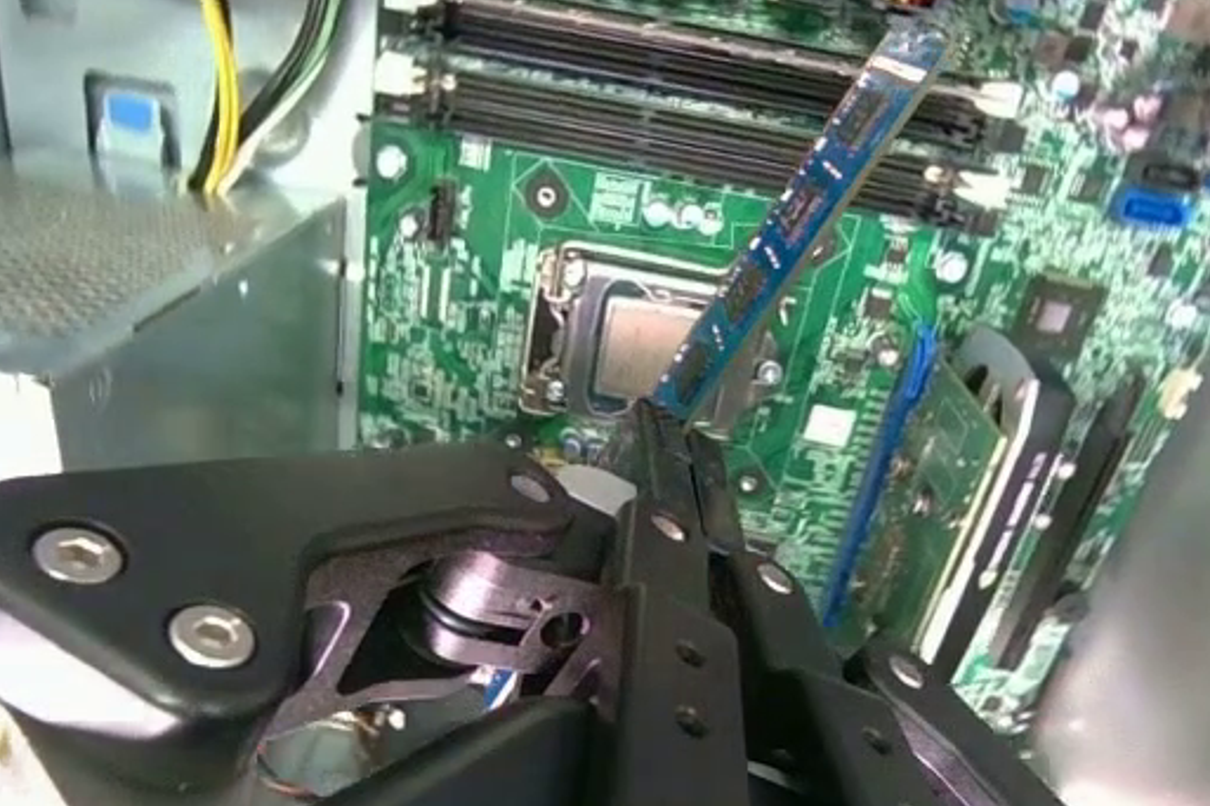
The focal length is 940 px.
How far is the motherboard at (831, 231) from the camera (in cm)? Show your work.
Real size ≈ 24.0 cm
Opposite edges: (383, 29), (1189, 393)
Size in pixels = √((1189 − 383)² + (393 − 29)²) = 884 px
Depth = focal length × real size / size in pixels = 940 × 24.0 / 884 = 25.5 cm
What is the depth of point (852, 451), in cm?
28.8
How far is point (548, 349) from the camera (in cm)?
27.5
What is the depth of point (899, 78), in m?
0.172
